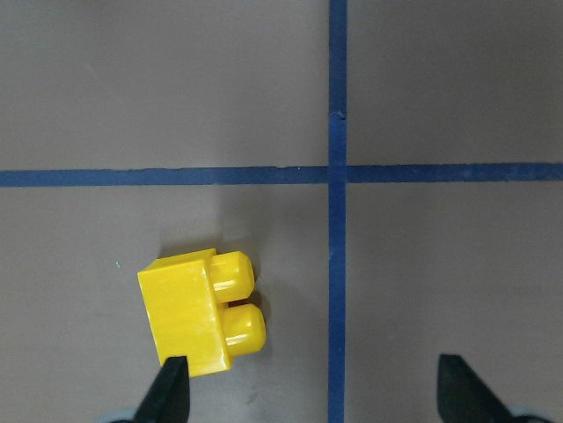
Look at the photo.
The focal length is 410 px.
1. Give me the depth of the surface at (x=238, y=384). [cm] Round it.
~23cm
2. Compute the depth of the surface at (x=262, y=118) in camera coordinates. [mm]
~219mm
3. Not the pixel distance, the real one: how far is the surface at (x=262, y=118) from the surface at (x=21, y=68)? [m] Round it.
~0.13m
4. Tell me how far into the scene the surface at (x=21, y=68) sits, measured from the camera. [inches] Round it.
~9in
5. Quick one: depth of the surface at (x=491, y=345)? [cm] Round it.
~22cm
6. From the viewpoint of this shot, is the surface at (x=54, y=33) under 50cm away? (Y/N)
Y
